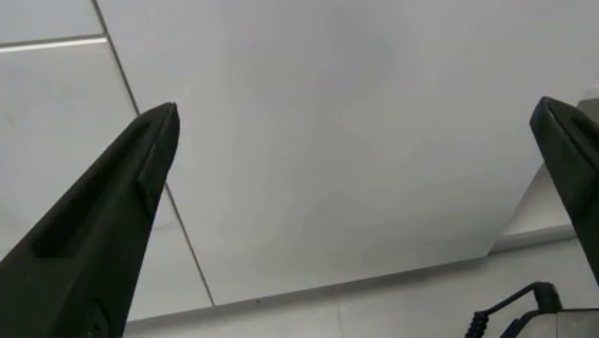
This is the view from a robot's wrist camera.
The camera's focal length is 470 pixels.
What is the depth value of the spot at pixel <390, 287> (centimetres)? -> 74.9 centimetres
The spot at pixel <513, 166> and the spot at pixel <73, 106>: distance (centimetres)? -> 42.0 centimetres
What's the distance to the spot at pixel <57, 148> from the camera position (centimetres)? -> 36.1 centimetres
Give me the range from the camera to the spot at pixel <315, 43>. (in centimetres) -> 31.9 centimetres
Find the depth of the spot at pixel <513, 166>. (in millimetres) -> 493 millimetres
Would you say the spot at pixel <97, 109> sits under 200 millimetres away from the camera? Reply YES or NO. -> NO
